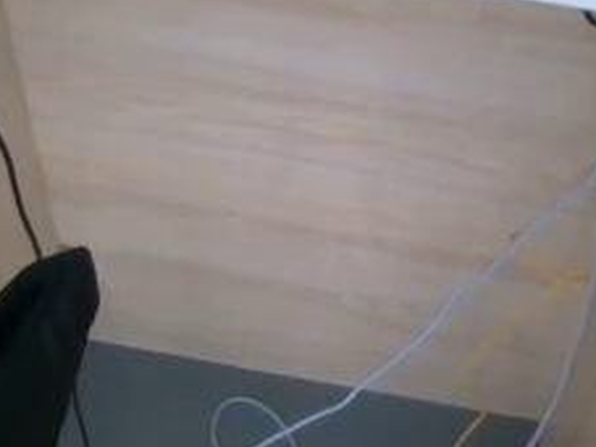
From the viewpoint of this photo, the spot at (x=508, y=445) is 47.2 in away.
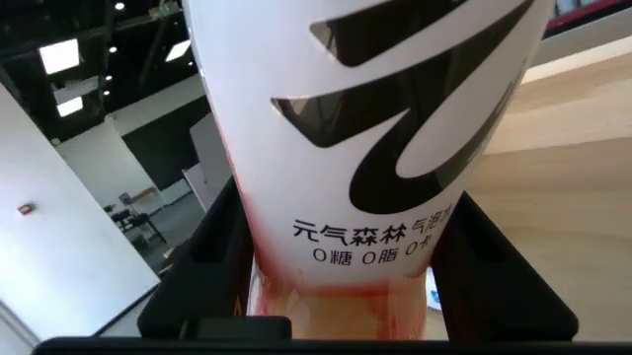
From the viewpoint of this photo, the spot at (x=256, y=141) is 2.4 in away.
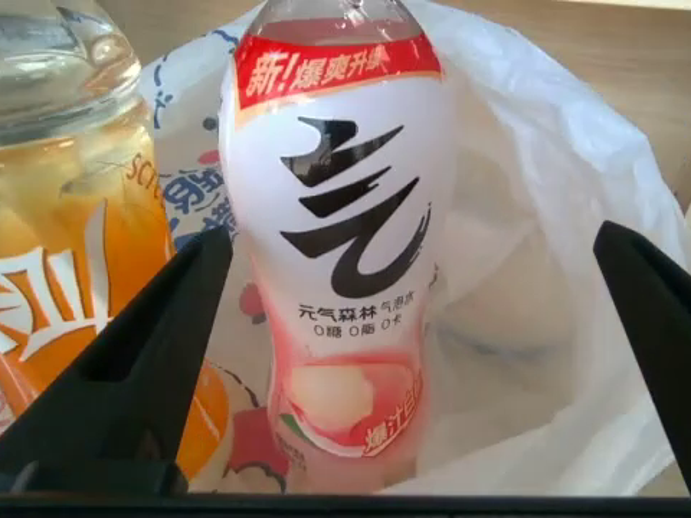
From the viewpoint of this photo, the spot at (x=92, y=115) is 4.0 in away.
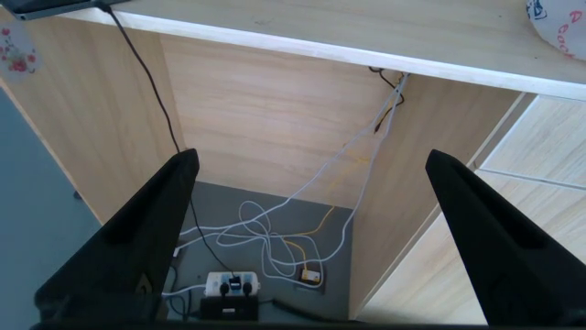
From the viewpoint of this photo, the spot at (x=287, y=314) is 40.6 in away.
